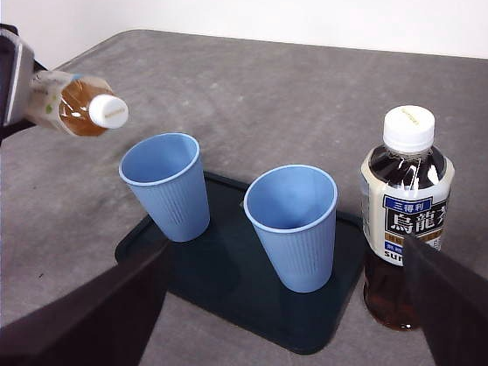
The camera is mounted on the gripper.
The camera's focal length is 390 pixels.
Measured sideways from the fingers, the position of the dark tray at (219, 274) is 72 millimetres to the left.
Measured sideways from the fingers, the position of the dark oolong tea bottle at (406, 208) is 77 millimetres to the right.
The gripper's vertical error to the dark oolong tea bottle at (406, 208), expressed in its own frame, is 53 millimetres down.
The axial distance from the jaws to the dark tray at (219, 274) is 238 millimetres.
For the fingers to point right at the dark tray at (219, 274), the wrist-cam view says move down.
